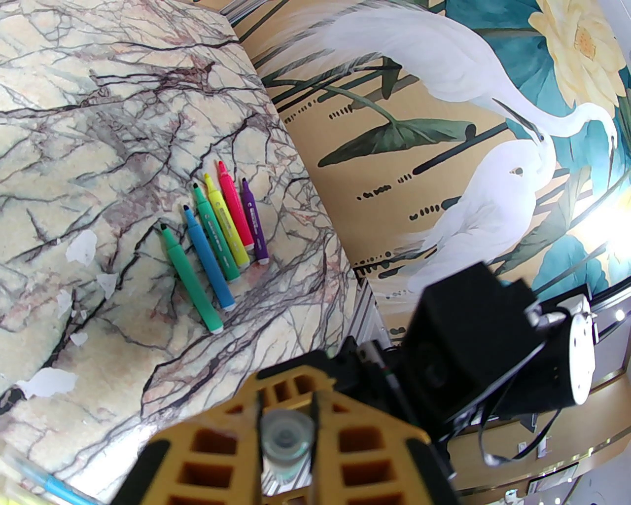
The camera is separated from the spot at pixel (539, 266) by 60.7 cm.
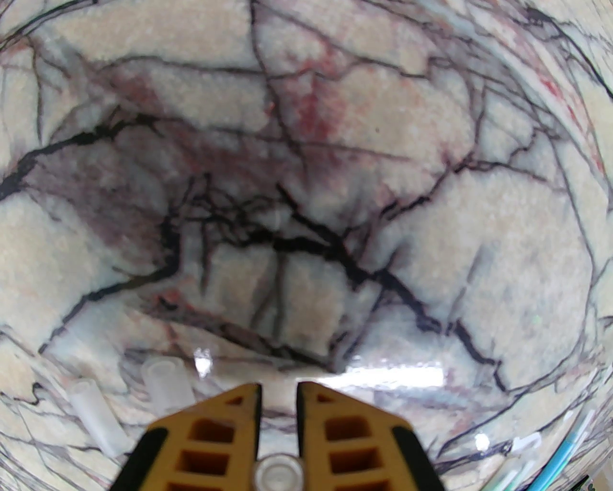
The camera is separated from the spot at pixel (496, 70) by 8.2 cm.
